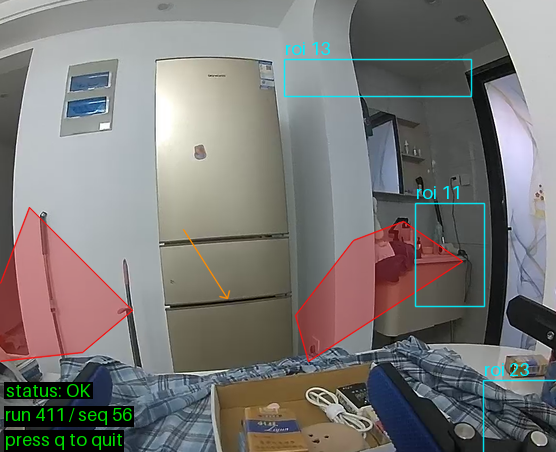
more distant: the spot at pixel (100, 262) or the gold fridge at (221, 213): The spot at pixel (100, 262).
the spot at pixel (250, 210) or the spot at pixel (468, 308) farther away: The spot at pixel (468, 308).
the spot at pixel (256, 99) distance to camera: 1.26 meters.
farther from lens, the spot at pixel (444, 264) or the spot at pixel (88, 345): The spot at pixel (444, 264).
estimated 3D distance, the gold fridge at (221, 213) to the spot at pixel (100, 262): 0.81 meters.
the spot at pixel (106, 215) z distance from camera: 1.49 meters.
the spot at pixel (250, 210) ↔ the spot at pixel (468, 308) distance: 1.76 meters.
